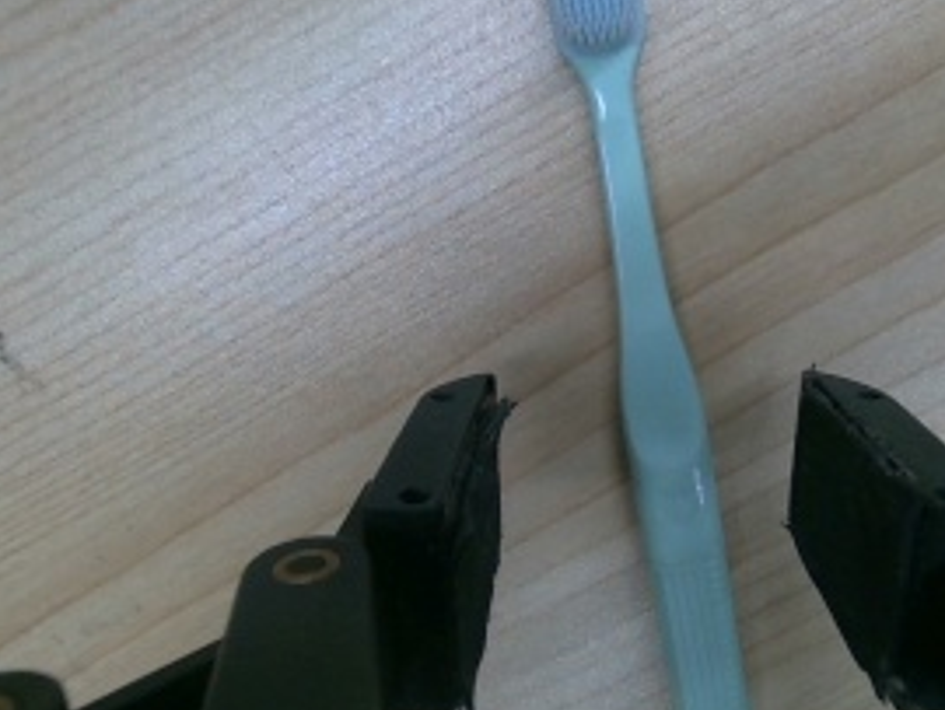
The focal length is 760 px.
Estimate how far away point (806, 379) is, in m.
0.11
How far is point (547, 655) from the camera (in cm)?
13.3
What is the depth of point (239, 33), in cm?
10.5
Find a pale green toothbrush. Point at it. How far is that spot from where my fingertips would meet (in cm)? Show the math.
Where the fingertips would meet: at (635, 442), depth ≈ 11.4 cm
Pale green toothbrush: at (666, 445), depth ≈ 11.6 cm
Forward = object depth - fingertip depth = 11.6 - 11.4 = 0.2 cm
Right of the fingertips ≈ 0.5 cm
Down from the fingertips ≈ 0.1 cm
Total distance = √(forward² + right² + down²) = √(0.2² + 0.5² + 0.1²) = 0.5 cm
